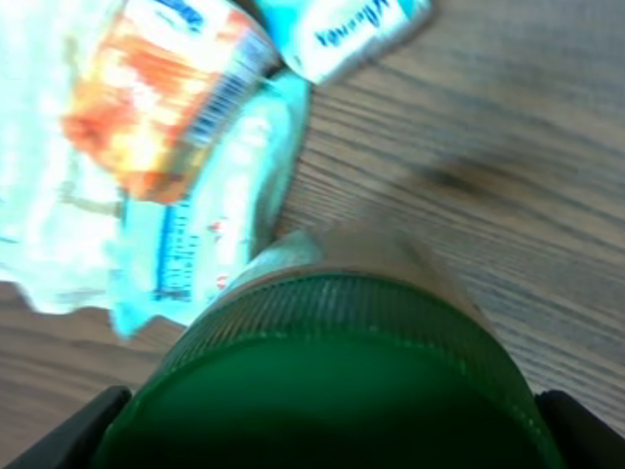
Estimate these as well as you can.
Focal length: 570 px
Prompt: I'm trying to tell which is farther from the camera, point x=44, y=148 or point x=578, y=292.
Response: Point x=44, y=148.

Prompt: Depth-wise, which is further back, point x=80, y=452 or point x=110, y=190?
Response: Point x=110, y=190.

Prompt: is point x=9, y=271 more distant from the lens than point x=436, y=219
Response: Yes.

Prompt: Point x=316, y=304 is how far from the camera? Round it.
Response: 3 in.

